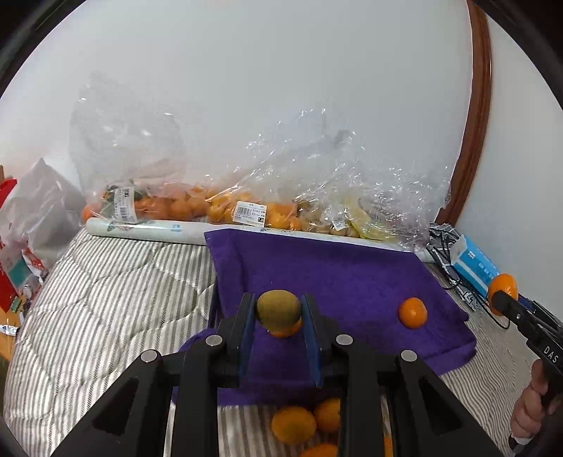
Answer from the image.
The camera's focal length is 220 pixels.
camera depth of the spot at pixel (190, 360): 6.4 centimetres
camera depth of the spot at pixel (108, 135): 15.6 centimetres
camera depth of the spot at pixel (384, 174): 37.0 centimetres
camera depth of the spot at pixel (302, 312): 11.1 centimetres
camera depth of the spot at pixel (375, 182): 38.2 centimetres
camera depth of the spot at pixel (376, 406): 4.4 centimetres
